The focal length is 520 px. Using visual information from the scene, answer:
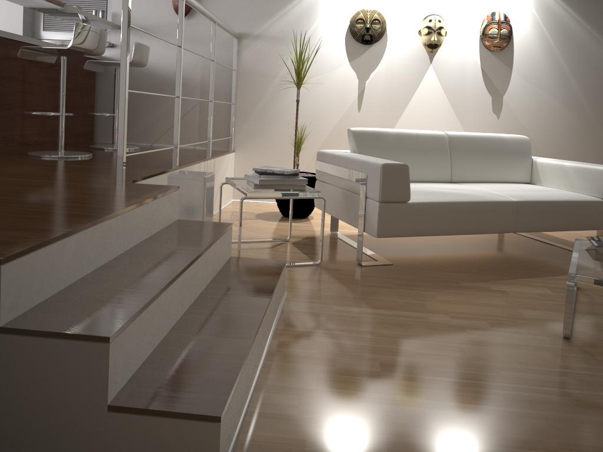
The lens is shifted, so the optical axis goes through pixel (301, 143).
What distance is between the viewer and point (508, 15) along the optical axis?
172 inches

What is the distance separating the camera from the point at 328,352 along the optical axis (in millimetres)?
1752

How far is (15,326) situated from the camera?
1135mm

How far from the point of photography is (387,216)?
2658 mm

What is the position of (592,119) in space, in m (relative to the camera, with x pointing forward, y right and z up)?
(4.35, 2.45, 0.20)

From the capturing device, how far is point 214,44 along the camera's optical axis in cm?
380

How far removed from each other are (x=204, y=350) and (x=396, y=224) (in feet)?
4.91

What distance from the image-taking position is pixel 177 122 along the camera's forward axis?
3.08 meters

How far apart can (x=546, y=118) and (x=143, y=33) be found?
360 cm

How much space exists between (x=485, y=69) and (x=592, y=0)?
40.3 inches

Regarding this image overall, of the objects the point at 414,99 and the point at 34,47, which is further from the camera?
the point at 414,99

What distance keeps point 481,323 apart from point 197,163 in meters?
2.08

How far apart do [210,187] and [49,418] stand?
59.9 inches

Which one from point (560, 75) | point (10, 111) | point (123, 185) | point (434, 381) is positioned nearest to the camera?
point (434, 381)

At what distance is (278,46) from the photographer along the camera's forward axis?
454cm

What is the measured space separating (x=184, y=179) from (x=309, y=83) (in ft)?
7.37

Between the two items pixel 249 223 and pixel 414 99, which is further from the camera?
pixel 414 99

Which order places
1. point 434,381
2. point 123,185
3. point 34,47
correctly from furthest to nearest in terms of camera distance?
1. point 34,47
2. point 123,185
3. point 434,381

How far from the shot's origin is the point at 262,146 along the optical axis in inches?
181

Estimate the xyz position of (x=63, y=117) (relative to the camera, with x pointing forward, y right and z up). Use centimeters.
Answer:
(337, -156, 17)

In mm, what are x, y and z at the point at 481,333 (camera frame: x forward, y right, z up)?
(1978, 692, -729)

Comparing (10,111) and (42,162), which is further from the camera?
(10,111)

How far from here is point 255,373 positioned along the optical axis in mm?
1549
